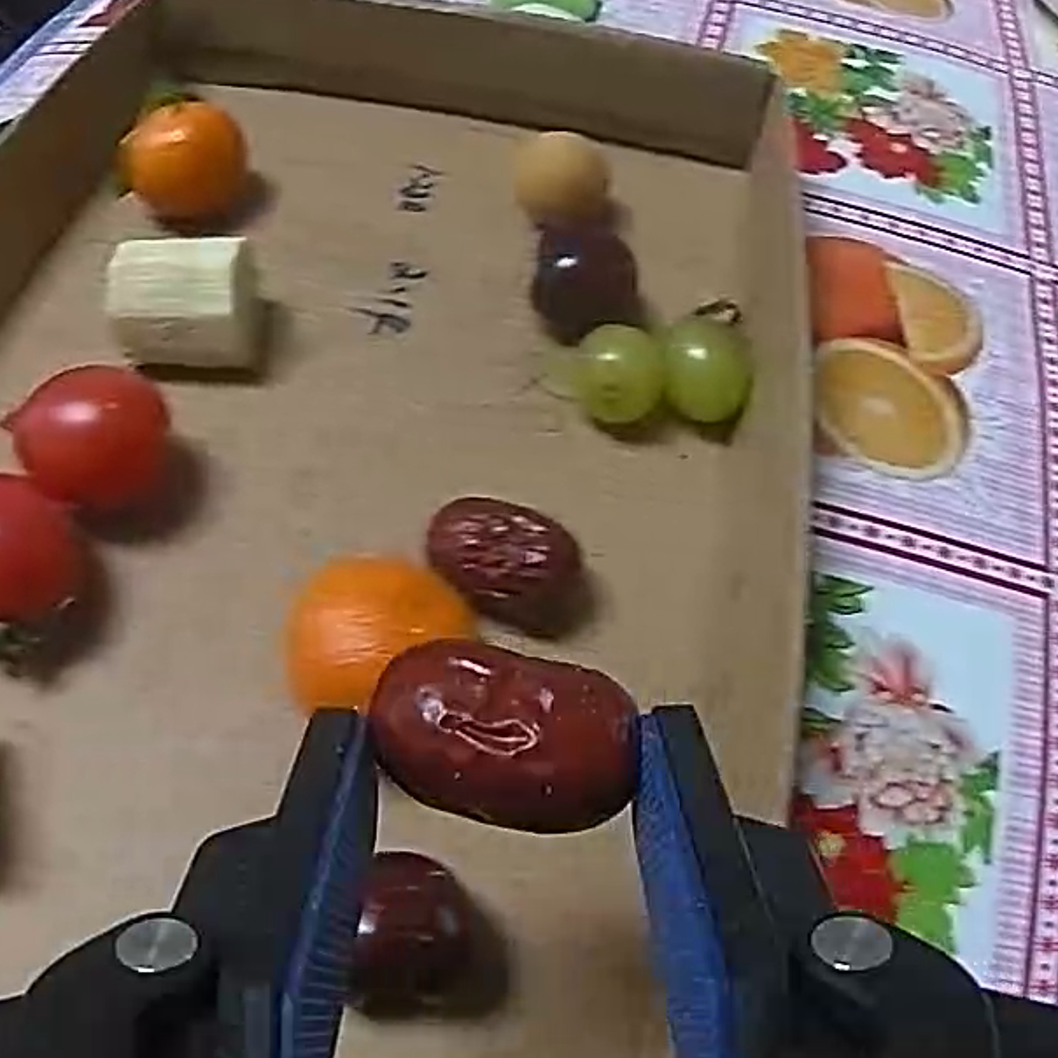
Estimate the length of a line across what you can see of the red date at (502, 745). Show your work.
Physical size ≈ 2.0 cm
Opposite edges: (484, 826), (524, 655)
Size in the image = √((524 - 484)² + (826 - 655)²) = 176 px
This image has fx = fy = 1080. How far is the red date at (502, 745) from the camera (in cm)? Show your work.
Depth = focal length · physical size / size in the image = 1080 · 2.0 / 176 = 12.3 cm
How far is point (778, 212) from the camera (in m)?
0.27
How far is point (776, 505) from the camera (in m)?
0.21
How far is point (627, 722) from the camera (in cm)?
11.7
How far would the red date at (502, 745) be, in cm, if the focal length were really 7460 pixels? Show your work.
Depth = focal length · physical size / size in the image = 7460 · 2.0 / 176 = 84.8 cm
